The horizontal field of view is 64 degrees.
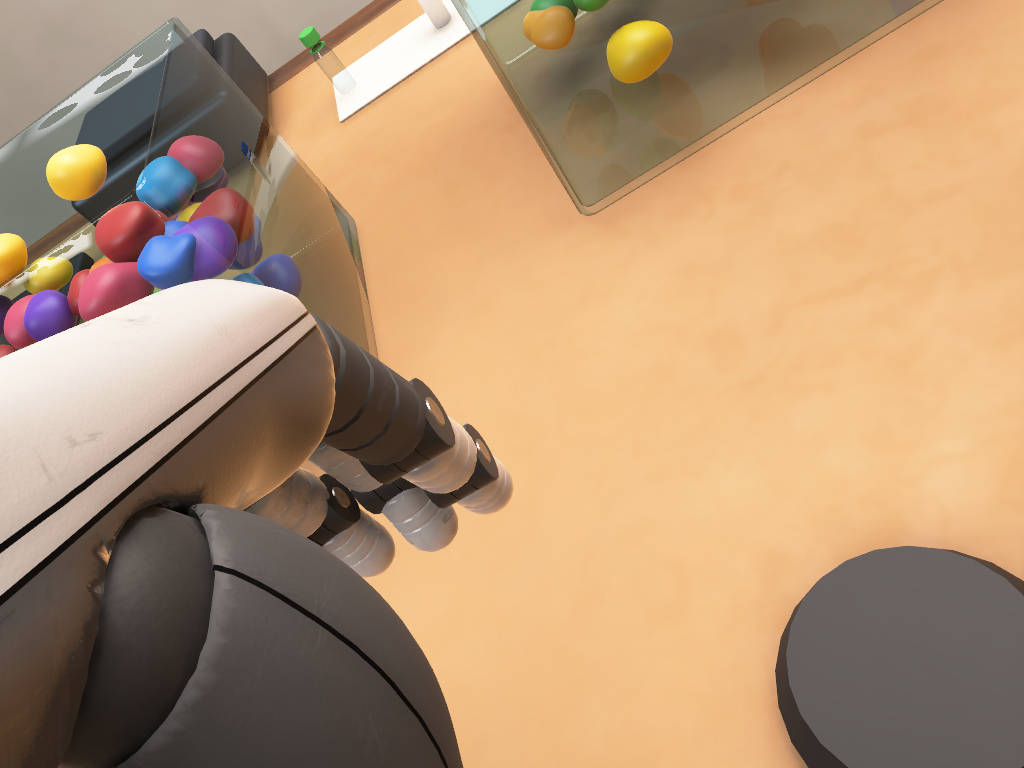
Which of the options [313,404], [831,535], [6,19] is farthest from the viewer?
[6,19]

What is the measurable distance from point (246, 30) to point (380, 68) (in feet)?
6.059

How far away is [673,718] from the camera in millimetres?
359

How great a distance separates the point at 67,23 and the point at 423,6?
6.577ft

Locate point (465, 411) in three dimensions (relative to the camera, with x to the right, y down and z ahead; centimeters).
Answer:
(-3.0, 1.8, 53.7)

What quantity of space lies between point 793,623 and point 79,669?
0.970 feet

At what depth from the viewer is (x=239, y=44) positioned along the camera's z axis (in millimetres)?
1045

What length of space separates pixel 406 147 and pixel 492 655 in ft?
1.741

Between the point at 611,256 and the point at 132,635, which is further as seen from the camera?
the point at 611,256

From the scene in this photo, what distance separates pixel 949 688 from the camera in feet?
0.944

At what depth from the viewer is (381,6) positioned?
1.047 meters

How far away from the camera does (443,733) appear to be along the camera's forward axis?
4.63 inches

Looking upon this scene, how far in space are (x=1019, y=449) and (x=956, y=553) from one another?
70 millimetres

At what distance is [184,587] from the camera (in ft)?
0.315

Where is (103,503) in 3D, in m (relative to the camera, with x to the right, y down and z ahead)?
(-0.046, 0.014, 0.094)

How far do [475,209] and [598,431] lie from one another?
273 mm

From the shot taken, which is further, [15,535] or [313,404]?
[313,404]

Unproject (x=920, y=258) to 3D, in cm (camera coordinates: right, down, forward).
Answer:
(21.5, -6.6, 43.3)

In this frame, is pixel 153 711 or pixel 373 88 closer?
pixel 153 711

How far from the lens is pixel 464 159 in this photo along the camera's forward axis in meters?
0.726

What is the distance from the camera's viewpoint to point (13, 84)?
8.042 feet

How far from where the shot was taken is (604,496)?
17.49 inches

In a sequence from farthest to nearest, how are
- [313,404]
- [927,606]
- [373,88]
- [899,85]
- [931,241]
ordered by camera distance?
[373,88] > [899,85] > [931,241] > [927,606] > [313,404]
